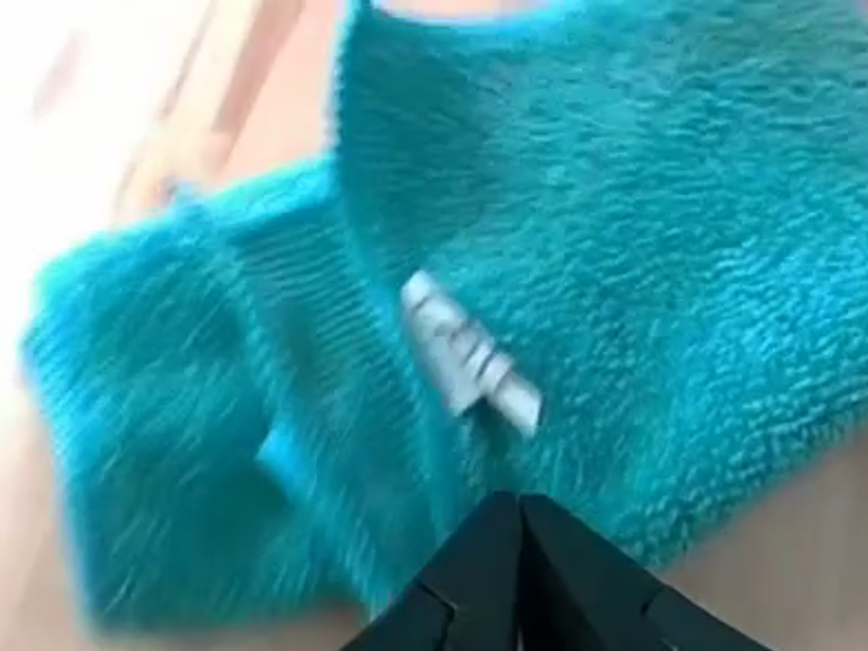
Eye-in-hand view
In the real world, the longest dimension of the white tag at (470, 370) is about 34 mm.
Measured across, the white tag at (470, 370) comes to 13 mm.
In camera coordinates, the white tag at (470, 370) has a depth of 122 mm.
